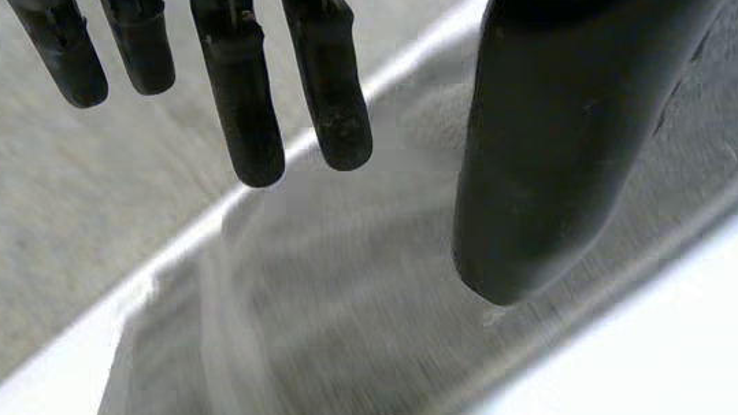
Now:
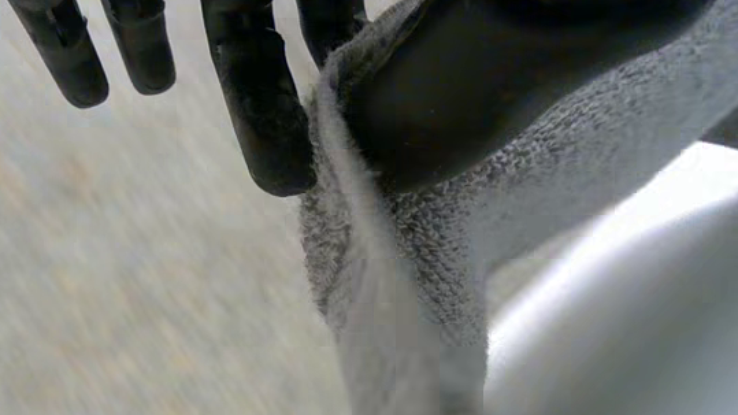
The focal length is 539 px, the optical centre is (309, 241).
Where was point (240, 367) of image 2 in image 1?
out of view
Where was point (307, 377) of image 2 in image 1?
[44, 230]
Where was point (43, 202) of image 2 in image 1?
out of view
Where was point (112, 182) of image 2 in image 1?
out of view
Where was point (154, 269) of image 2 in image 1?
out of view
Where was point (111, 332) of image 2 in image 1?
out of view
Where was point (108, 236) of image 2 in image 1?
out of view
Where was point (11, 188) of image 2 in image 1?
out of view
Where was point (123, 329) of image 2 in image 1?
out of view
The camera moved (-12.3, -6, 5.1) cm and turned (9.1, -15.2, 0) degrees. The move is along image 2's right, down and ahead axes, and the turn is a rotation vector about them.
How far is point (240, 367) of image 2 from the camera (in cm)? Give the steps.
Match in image 1: out of view, so can't triangulate
Depth ≈ 55.5 cm
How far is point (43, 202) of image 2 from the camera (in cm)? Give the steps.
Match in image 1: out of view, so can't triangulate
Depth ≈ 51.6 cm
